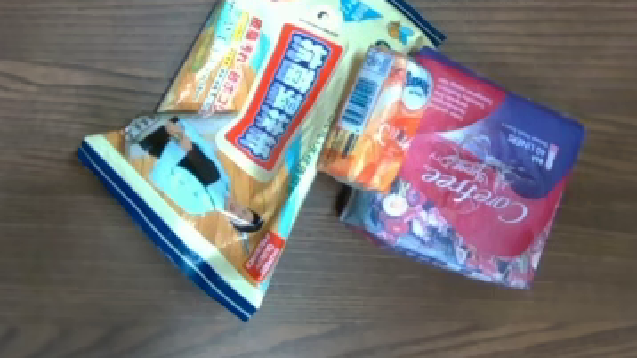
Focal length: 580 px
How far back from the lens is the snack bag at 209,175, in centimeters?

About 33.4 centimeters

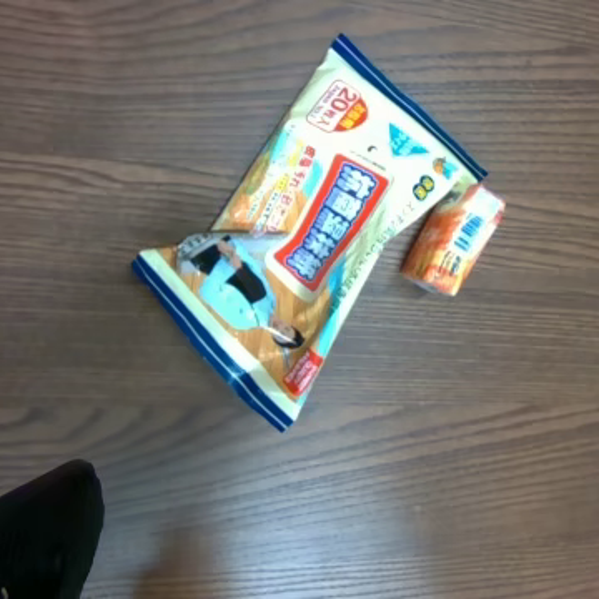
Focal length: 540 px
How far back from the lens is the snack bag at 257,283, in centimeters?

About 32.8 centimeters

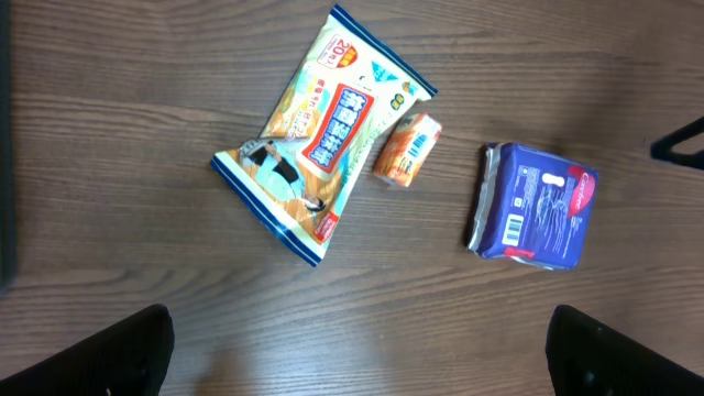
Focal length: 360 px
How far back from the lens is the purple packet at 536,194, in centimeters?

About 38.7 centimeters

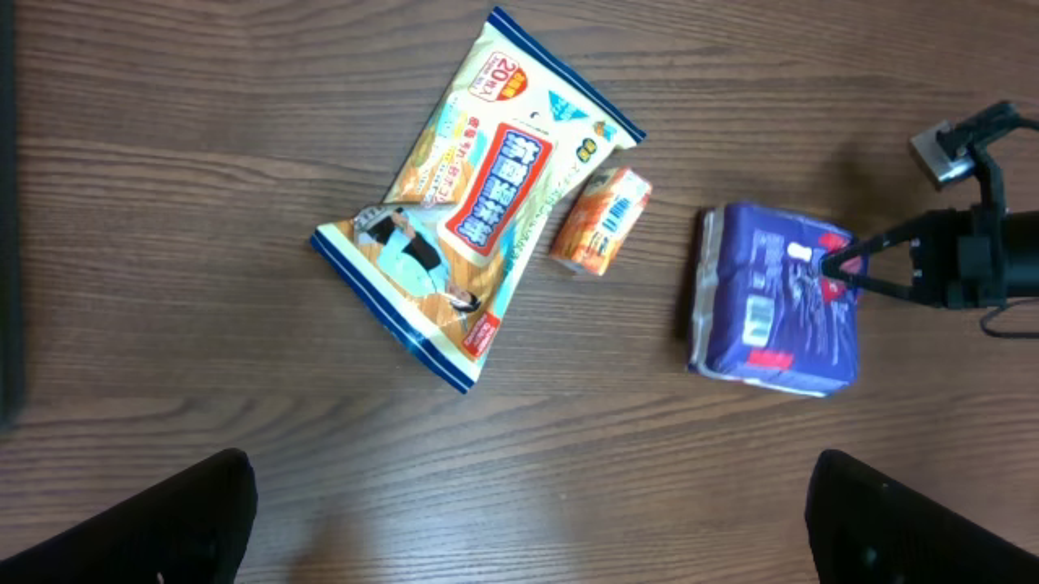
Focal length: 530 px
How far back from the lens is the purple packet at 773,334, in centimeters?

About 38.3 centimeters

